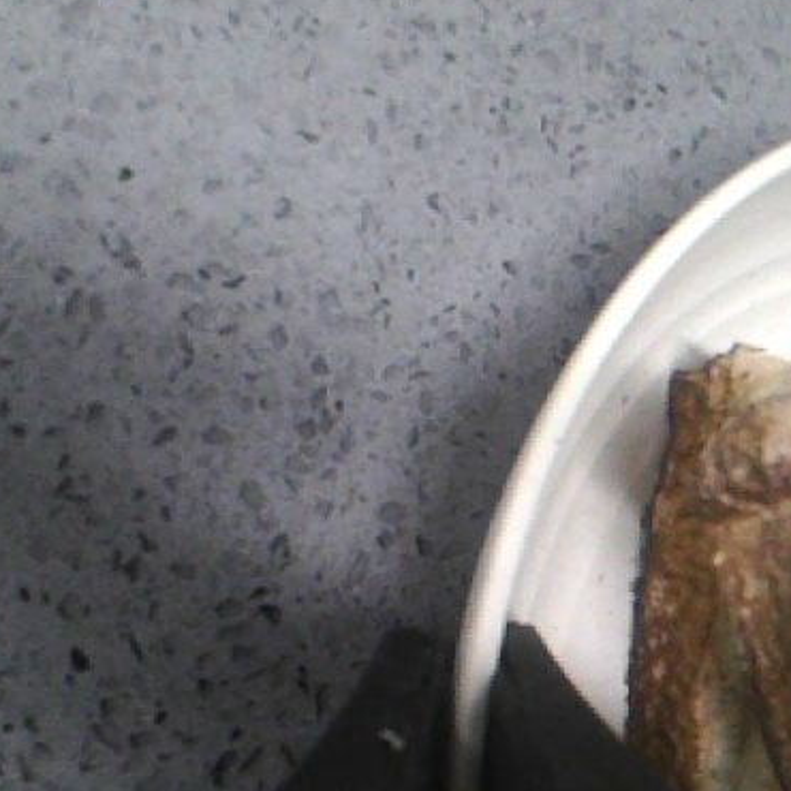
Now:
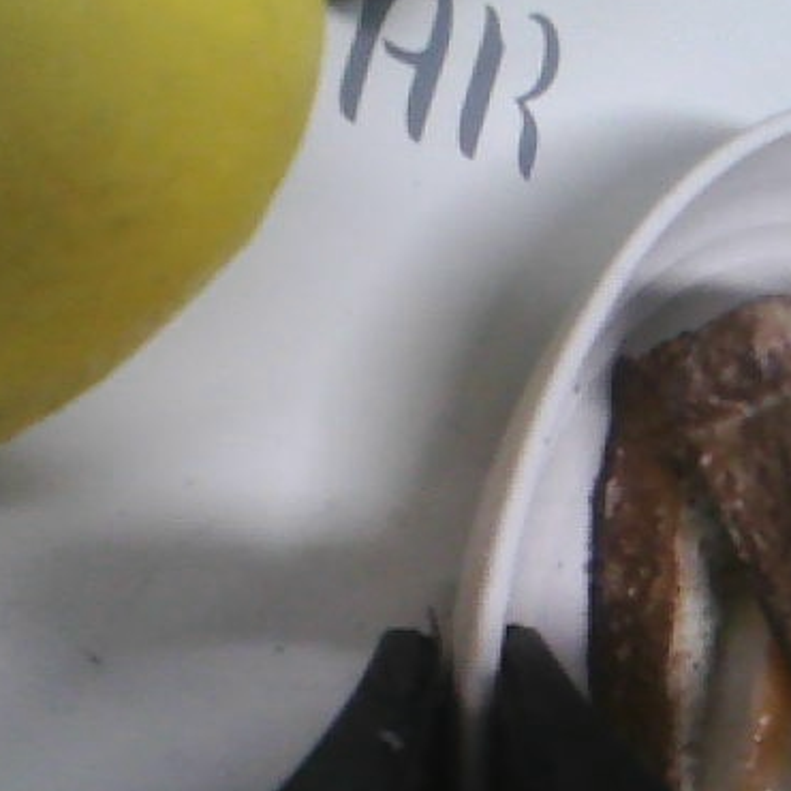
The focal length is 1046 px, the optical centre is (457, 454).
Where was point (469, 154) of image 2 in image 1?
out of view
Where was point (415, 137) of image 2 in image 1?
out of view
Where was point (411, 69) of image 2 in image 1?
out of view
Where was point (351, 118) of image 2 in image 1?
out of view
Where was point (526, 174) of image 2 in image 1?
out of view
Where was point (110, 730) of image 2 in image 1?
out of view
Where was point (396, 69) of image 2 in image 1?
out of view
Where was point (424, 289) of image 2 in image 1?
out of view
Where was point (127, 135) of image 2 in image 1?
out of view
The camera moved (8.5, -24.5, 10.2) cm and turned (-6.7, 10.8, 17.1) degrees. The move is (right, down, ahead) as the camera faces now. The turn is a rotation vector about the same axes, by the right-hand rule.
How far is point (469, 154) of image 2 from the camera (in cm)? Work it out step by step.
In image 1: out of view, so can't triangulate
Depth ≈ 17.0 cm
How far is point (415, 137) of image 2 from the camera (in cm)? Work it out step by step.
In image 1: out of view, so can't triangulate
Depth ≈ 16.3 cm
